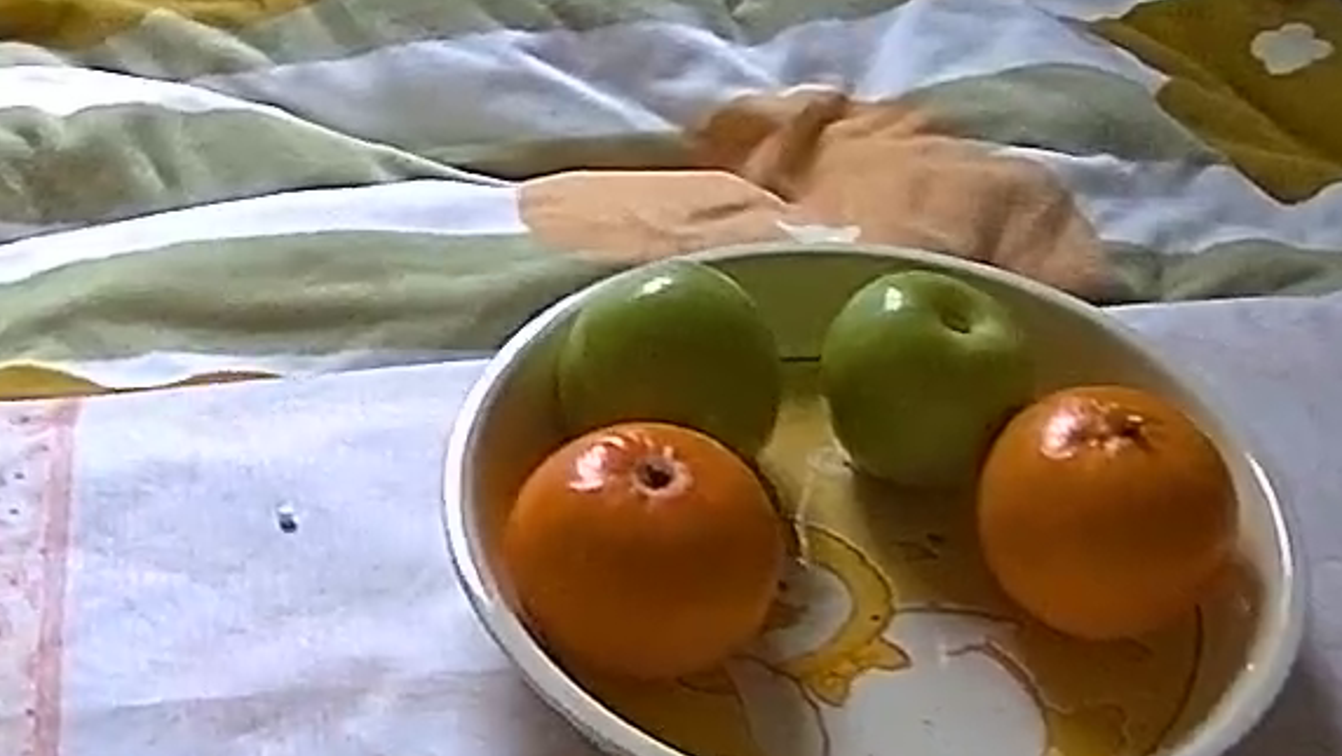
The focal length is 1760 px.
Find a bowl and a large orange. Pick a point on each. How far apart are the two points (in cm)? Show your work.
Bowl: at (897, 707), depth: about 38.8 cm
Large orange: at (648, 536), depth: about 36.6 cm
Gap across the image: about 6.8 cm
Depth gap = 38.8 - 36.6 = 2.2 cm
Distance = sqrt(gap across the image^2 + depth gap^2) = sqrt(6.8^2 + 2.2^2) = 7.1 cm
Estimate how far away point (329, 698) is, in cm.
38.8
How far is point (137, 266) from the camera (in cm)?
80.1
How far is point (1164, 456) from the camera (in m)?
0.381
